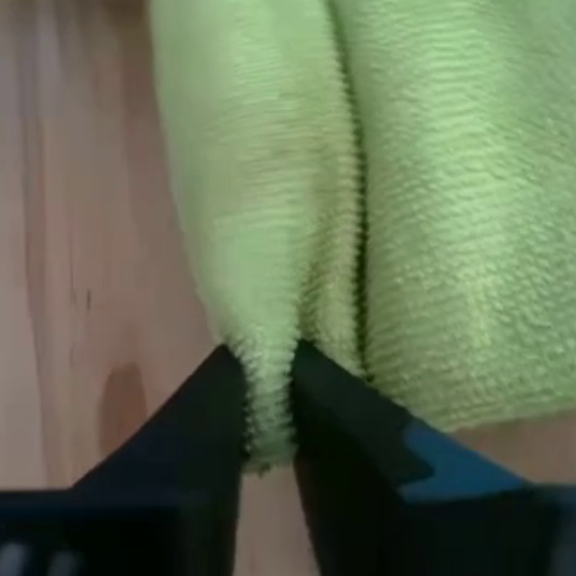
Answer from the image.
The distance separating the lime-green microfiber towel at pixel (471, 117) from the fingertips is 5.6 centimeters.
